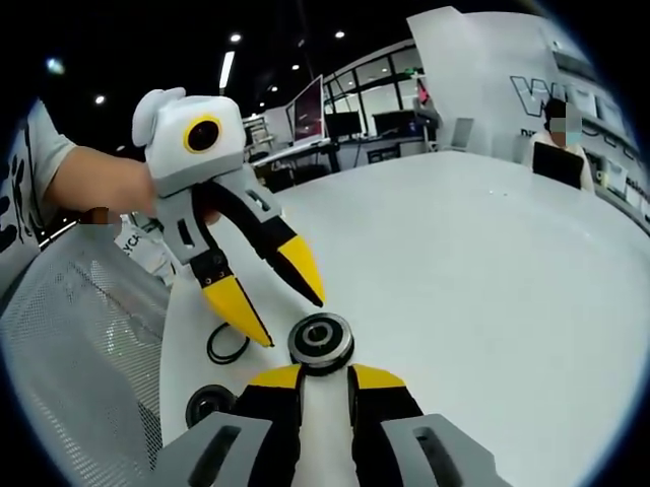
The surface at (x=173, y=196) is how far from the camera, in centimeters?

Its depth is about 12.4 cm.

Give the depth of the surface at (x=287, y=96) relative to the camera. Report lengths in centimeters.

The surface at (x=287, y=96) sits about 388.5 cm away.

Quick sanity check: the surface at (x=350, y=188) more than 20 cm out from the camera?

yes

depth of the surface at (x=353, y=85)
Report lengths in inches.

119.5 in, roughly.

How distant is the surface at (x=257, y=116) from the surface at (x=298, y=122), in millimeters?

They're about 4710 mm apart.

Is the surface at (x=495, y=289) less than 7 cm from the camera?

no

